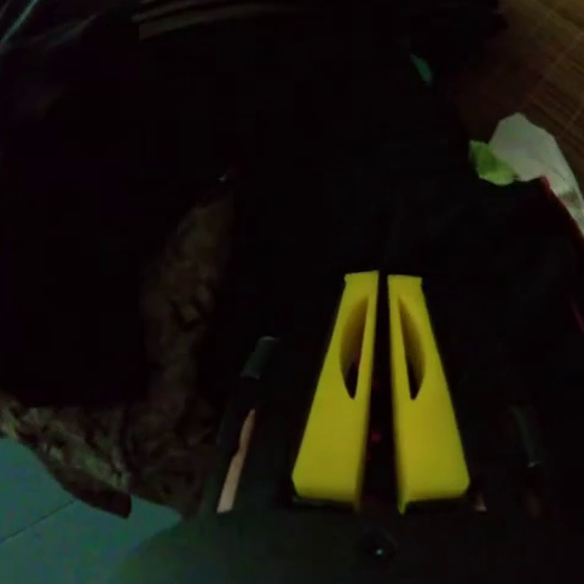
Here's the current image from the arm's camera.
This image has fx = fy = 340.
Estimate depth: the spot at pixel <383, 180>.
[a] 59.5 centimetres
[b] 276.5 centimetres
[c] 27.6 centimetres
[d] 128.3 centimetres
[c]
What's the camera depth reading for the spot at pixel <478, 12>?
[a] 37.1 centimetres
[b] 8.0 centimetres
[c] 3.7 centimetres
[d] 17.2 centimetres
[a]
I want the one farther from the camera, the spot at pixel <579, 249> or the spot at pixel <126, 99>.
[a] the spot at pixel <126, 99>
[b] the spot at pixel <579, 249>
[a]
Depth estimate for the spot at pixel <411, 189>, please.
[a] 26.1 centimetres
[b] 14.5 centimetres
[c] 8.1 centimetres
[a]
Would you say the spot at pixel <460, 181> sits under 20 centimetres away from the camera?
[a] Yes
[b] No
[b]
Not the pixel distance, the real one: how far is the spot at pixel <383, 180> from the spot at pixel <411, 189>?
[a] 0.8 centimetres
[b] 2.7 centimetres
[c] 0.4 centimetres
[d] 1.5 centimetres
[b]
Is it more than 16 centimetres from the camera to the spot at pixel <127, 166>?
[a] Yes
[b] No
[a]
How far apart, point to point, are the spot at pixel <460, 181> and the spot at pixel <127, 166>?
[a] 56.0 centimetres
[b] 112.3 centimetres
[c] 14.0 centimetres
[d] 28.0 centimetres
[d]
